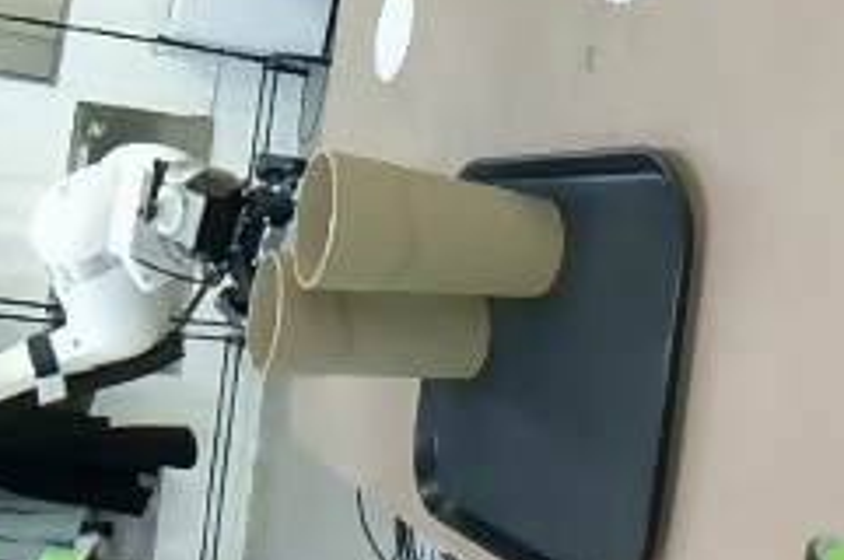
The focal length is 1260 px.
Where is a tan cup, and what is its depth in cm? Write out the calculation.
Location: (376, 222)
Edge pixels: (299, 219), (561, 230)
Apparent size = √((561 − 299)² + (230 − 219)²) = 262 px
Actual size ≈ 16.8 cm
Depth = focal length × actual size / apparent size = 1260 × 16.8 / 262 = 80.8 cm
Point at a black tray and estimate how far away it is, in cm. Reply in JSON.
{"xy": [541, 456], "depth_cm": 78.6}
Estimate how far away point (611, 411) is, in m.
0.714
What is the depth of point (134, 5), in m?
4.579
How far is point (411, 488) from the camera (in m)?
0.997
